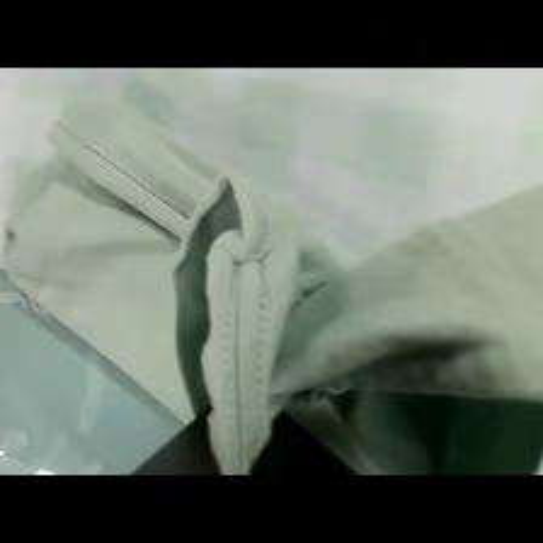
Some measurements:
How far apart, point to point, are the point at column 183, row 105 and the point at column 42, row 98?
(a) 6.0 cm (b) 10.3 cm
b
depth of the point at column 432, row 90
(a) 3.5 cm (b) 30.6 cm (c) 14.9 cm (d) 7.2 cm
b
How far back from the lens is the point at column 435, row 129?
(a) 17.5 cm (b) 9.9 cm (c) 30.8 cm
c
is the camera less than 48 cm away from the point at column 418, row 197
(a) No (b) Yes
b
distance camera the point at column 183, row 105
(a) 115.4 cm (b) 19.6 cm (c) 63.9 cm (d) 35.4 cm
d
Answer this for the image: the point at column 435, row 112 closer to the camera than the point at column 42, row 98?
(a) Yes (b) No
a
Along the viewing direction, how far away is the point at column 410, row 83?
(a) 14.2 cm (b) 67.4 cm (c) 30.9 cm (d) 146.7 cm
c
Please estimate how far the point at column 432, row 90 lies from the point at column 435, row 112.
1.2 cm
